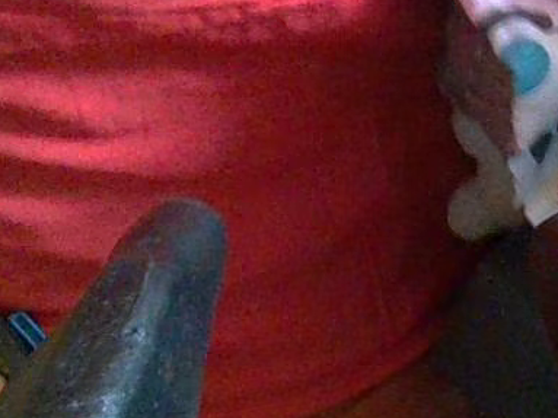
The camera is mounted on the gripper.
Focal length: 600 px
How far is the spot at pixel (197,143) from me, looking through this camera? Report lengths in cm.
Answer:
29.2
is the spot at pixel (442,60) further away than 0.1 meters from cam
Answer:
yes
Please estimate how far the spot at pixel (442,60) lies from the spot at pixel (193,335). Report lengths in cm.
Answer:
27.9
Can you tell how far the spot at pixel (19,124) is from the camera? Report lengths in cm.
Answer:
24.1
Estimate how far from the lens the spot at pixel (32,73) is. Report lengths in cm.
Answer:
22.5
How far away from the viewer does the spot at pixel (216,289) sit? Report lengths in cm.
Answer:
9.6
